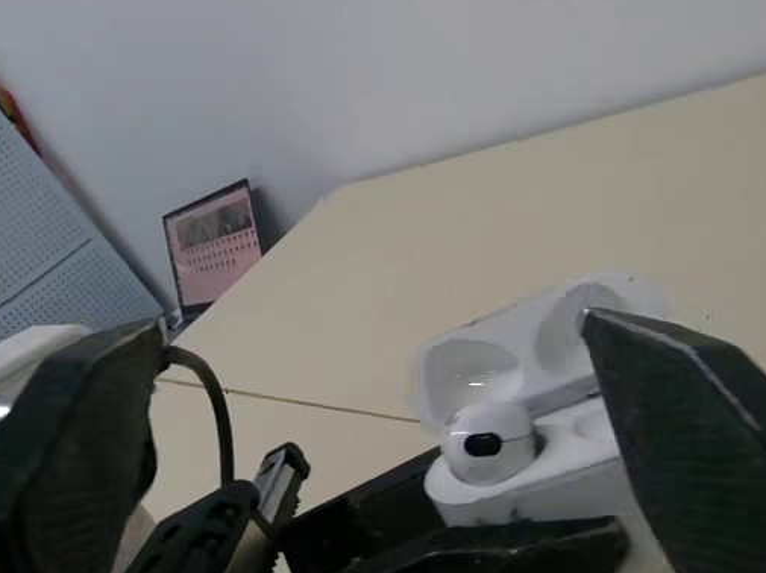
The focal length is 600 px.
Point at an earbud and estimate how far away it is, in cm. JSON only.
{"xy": [490, 438], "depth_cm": 11.0}
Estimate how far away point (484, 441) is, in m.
0.110
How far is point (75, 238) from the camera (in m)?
1.354
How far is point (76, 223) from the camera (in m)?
1.356
